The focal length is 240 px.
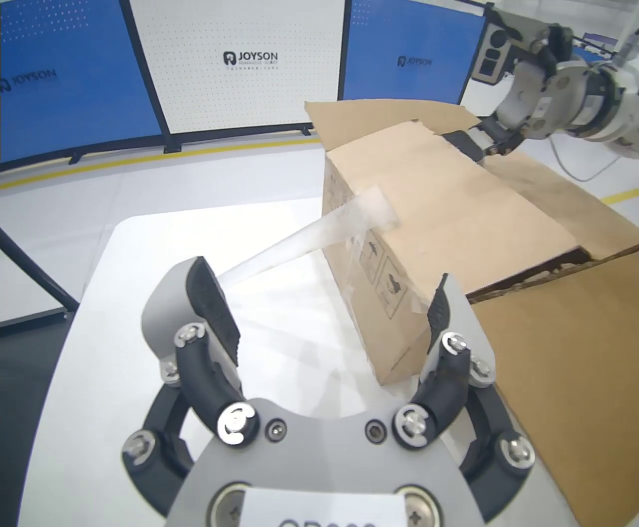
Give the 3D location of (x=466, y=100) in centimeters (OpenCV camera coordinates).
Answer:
(157.5, -182.2, 254.1)

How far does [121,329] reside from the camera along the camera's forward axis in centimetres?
28.8

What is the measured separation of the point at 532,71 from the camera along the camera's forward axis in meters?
0.188

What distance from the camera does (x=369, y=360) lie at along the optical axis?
275 mm

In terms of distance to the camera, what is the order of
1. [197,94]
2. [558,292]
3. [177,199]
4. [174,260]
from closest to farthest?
[558,292] < [174,260] < [177,199] < [197,94]

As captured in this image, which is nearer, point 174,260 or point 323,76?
point 174,260

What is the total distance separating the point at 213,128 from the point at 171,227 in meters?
2.007

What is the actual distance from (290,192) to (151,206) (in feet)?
2.863

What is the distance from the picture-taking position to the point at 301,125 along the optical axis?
2213 millimetres

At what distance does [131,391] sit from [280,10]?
235.8 cm

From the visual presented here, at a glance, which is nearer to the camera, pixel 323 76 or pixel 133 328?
pixel 133 328

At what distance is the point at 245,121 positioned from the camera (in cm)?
201.9

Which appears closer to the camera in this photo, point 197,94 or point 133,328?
point 133,328

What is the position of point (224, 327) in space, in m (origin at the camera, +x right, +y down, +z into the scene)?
(-0.042, 0.027, 0.098)

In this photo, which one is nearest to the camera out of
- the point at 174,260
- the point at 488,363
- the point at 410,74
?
the point at 488,363

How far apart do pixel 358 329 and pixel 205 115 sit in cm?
228.2

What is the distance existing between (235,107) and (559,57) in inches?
89.63

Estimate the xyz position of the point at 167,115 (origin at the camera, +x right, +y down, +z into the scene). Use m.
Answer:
(-1.235, -1.162, 1.792)

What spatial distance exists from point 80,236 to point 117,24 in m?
1.380

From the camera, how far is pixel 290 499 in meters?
0.045

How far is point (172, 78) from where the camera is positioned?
5.393 ft

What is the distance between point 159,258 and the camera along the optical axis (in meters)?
0.370

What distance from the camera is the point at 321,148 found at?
2136mm
